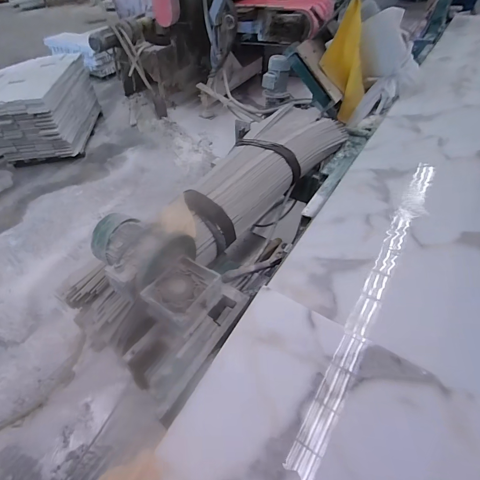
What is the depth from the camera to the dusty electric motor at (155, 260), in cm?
74.2
